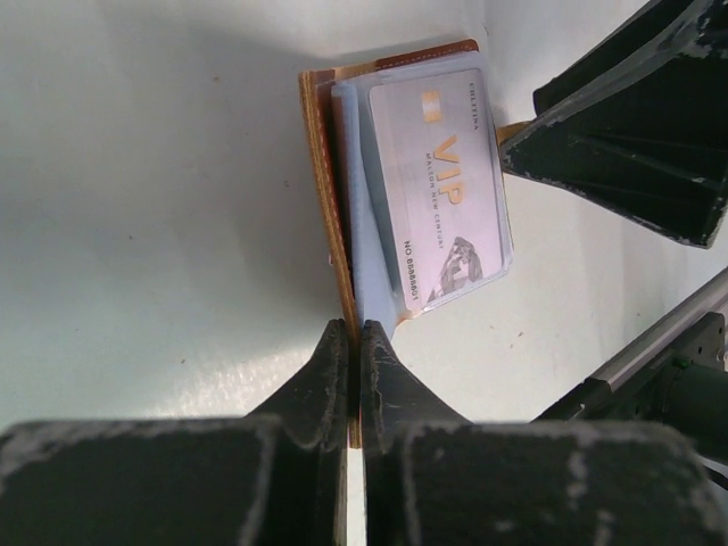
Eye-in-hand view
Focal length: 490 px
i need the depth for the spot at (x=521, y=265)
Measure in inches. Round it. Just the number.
10
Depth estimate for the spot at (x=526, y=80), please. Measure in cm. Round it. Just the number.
25
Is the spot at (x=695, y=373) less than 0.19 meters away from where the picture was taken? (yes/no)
no
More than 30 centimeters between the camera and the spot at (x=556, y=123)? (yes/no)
no
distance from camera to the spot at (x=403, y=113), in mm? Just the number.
175
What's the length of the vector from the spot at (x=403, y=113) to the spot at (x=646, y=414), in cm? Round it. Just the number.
29
